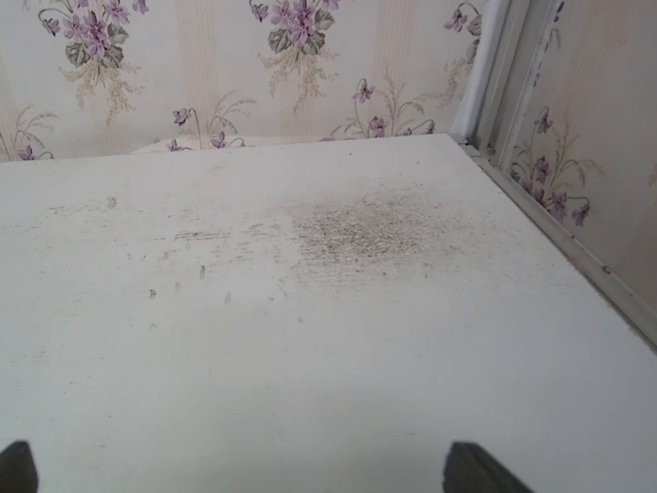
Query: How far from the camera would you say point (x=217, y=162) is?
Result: 0.429m
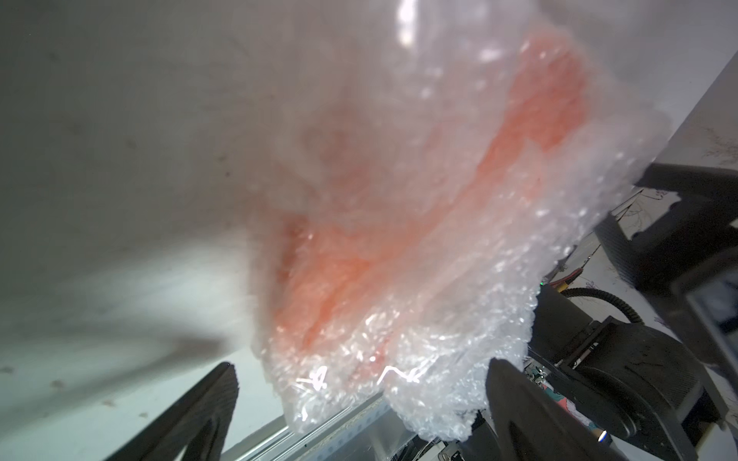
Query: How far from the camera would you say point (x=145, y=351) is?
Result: 0.080m
